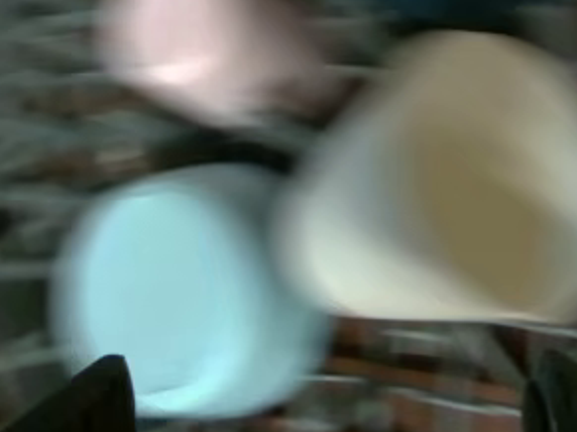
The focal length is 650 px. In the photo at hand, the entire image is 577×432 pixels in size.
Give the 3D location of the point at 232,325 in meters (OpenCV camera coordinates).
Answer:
(-0.021, 0.042, 0.250)

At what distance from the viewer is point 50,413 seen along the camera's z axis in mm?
77

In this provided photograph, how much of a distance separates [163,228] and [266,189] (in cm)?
5.0

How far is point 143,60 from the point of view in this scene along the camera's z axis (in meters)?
0.26

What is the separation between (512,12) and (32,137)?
28.1 cm

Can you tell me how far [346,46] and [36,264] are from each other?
216 mm

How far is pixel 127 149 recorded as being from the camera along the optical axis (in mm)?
364

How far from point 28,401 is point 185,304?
159mm

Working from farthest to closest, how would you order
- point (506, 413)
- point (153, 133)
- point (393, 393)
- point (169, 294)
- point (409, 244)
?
point (153, 133), point (393, 393), point (506, 413), point (169, 294), point (409, 244)

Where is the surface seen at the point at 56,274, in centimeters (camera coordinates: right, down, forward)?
(-13.1, 3.3, 37.4)

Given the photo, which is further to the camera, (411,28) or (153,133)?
(153,133)

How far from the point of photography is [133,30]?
0.26 meters

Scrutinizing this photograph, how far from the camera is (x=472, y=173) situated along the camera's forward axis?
18.4 centimetres

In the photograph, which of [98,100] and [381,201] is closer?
[381,201]

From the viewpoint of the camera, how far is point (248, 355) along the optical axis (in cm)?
25.8

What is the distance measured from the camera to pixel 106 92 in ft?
1.22

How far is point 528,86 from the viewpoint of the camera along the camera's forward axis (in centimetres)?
18.9

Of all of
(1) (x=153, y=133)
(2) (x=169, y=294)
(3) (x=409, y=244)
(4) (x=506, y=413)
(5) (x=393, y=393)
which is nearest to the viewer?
(3) (x=409, y=244)

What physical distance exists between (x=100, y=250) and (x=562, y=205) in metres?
0.18

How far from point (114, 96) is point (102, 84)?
11 millimetres

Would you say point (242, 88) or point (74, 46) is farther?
point (74, 46)

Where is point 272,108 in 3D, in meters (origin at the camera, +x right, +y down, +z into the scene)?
(-0.007, -0.050, 0.296)

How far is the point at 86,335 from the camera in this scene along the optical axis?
0.28m
